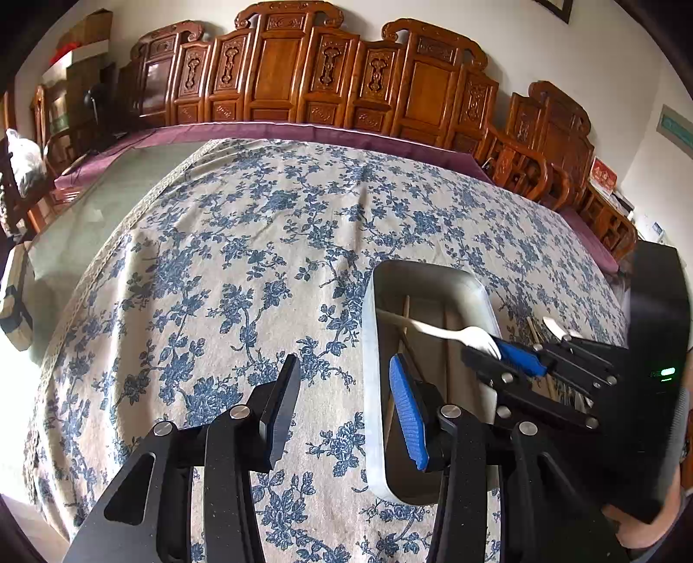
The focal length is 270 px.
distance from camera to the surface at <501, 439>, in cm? 6.6cm
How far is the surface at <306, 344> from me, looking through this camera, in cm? 24.2cm
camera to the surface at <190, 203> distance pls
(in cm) 35.4cm
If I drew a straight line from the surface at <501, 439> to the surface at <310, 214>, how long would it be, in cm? 36.0cm
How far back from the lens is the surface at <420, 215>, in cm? 41.9cm
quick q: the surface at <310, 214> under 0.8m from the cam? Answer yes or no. yes
